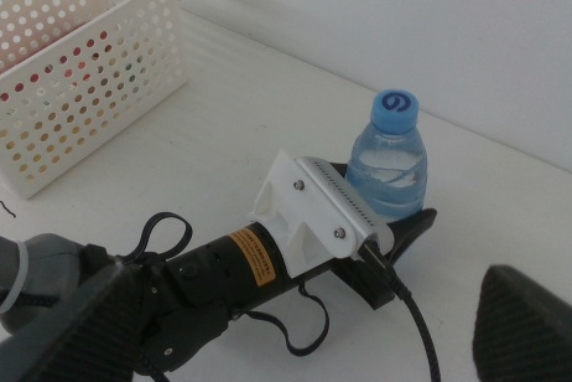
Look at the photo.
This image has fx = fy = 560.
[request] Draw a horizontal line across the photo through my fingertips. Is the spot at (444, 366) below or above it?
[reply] below
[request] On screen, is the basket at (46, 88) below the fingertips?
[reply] no
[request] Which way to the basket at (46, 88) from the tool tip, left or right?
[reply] left
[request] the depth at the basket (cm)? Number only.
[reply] 49.5
